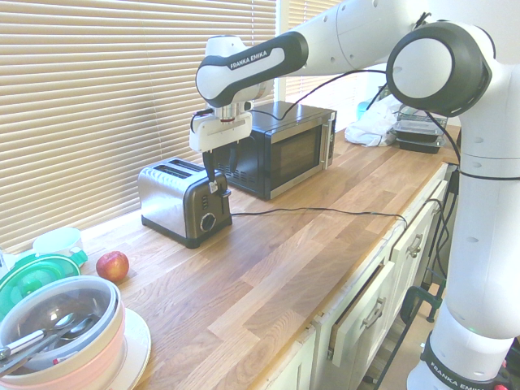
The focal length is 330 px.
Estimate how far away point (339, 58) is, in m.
0.529
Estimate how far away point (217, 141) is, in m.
0.823
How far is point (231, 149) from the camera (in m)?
0.911
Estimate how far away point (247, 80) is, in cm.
59.5
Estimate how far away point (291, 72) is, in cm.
56.2
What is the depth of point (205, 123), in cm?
77.0
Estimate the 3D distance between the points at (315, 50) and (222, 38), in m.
0.272
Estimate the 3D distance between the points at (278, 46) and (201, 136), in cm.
30.6
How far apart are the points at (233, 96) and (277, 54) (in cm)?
13.8
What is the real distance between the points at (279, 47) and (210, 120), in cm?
28.9
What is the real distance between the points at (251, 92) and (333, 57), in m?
0.210
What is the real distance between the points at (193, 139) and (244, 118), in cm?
16.7
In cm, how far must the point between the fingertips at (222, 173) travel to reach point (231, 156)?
5.5
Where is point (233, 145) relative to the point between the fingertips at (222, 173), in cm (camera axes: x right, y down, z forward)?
3.2, -7.5, -0.9
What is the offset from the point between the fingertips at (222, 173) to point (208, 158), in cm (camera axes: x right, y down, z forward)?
-2.6, -3.2, -7.7
